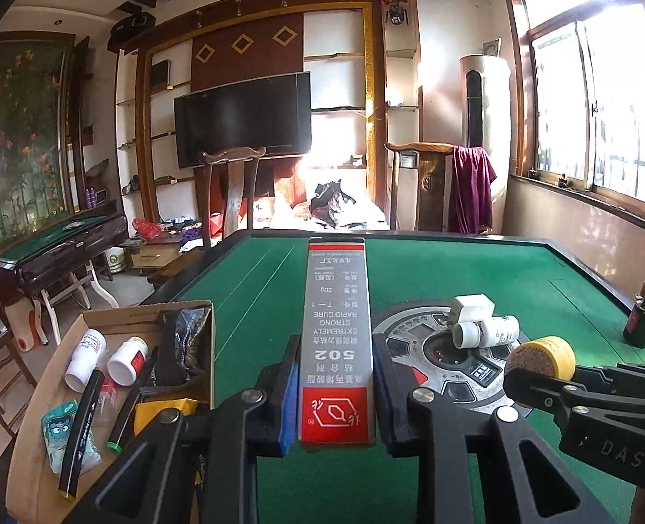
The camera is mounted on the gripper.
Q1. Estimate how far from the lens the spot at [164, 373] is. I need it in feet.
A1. 0.7 ft.

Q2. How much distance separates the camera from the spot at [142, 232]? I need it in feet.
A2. 7.5 ft.

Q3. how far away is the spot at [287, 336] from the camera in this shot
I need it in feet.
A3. 1.1 ft.

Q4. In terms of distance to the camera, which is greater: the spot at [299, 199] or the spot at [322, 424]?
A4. The spot at [299, 199].

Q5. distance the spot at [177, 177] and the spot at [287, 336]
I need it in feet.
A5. 8.6 ft.

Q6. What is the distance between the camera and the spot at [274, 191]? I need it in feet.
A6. 7.6 ft.

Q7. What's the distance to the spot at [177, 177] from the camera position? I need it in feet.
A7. 7.8 ft.

